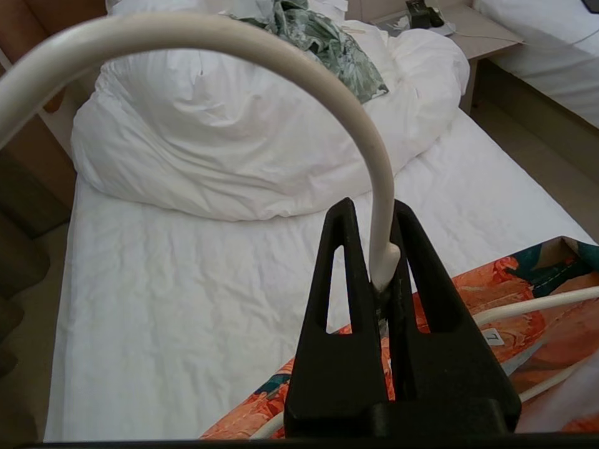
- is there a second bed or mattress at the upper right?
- Yes, part of another white-covered one shows in that corner.
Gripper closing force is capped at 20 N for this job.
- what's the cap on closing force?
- It's capped at 20 N.
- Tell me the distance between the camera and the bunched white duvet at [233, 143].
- 94.9 centimetres.
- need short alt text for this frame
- Black gripper holding a curved cream tube over a bed
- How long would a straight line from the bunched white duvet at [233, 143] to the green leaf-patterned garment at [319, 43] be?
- 29.6 centimetres.
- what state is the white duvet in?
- bunched up in a heap
